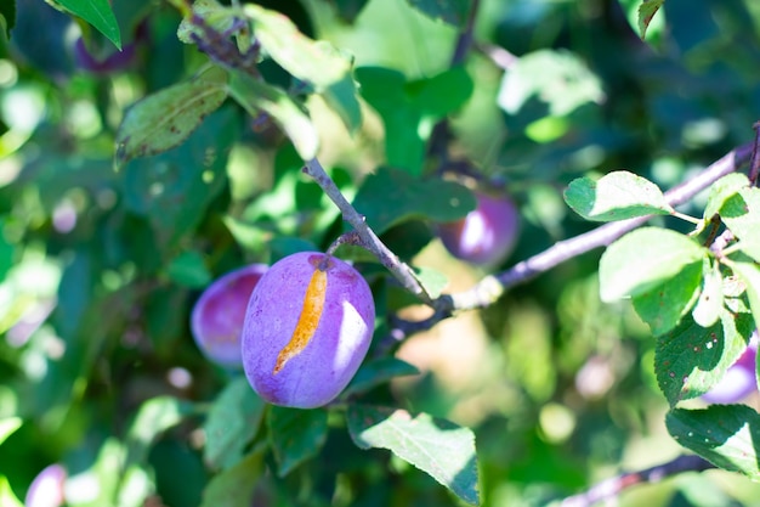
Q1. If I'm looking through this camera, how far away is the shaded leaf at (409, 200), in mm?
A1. Depth: 444 millimetres.

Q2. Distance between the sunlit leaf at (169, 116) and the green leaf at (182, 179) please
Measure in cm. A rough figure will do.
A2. My estimate is 12 centimetres.

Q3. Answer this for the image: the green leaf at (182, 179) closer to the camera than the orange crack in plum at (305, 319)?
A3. No

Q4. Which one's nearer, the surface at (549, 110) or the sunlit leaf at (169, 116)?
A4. The sunlit leaf at (169, 116), I think.

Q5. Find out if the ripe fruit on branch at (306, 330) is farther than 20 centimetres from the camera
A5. Yes

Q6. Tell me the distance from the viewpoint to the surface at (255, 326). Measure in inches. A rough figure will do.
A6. Looks like 15 inches.

